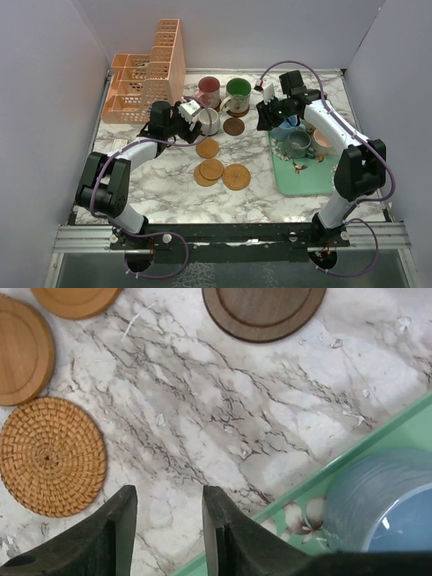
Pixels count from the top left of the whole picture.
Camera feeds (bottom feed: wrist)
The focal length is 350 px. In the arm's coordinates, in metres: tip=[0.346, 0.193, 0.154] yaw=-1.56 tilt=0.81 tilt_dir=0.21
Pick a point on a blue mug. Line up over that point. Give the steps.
Blue mug: at (398, 501)
Going straight down, the gripper lands at: (210, 455)
Error right in the image ≈ 0.108 m
Error up in the image ≈ -0.012 m
Image right, in the arm's axes = (cos(yaw), sin(yaw)) = (cos(-1.56), sin(-1.56)) = (0.011, -1.000)
Image up, in the arm's axes = (-sin(yaw), cos(yaw)) = (1.000, 0.011)
Move = error right × image right + error up × image up = 0.108 × (0.011, -1.000) + (-0.012) × (1.000, 0.011) = (-0.011, -0.108) m
New position = tip + move = (0.346, 0.193) + (-0.011, -0.108) = (0.335, 0.085) m
Length of the move = √((-0.011)² + (-0.108)²) = 0.109 m
Already lined up (within 0.02 m)? 0.109 ≥ 0.02, so no
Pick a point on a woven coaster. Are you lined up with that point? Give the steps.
Woven coaster: at (52, 457)
Going straight down, the gripper lands at: (210, 455)
Error right in the image ≈ -0.138 m
Error up in the image ≈ -0.003 m
Image right, in the arm's axes = (cos(yaw), sin(yaw)) = (cos(-1.56), sin(-1.56)) = (0.011, -1.000)
Image up, in the arm's axes = (-sin(yaw), cos(yaw)) = (1.000, 0.011)
Move = error right × image right + error up × image up = -0.138 × (0.011, -1.000) + (-0.003) × (1.000, 0.011) = (-0.005, 0.138) m
New position = tip + move = (0.346, 0.193) + (-0.005, 0.138) = (0.341, 0.331) m
Length of the move = √((-0.005)² + 0.138²) = 0.138 m
Lined up (within 0.02 m)? 0.138 ≥ 0.02, so no
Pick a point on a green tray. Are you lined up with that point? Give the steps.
Green tray: at (425, 424)
Going straight down, the gripper lands at: (210, 455)
Error right in the image ≈ 0.154 m
Error up in the image ≈ 0.025 m
Image right, in the arm's axes = (cos(yaw), sin(yaw)) = (cos(-1.56), sin(-1.56)) = (0.011, -1.000)
Image up, in the arm's axes = (-sin(yaw), cos(yaw)) = (1.000, 0.011)
Move = error right × image right + error up × image up = 0.154 × (0.011, -1.000) + 0.025 × (1.000, 0.011) = (0.027, -0.154) m
New position = tip + move = (0.346, 0.193) + (0.027, -0.154) = (0.373, 0.039) m
Length of the move = √(0.027² + (-0.154)²) = 0.156 m
Lined up (within 0.02 m)? 0.156 ≥ 0.02, so no
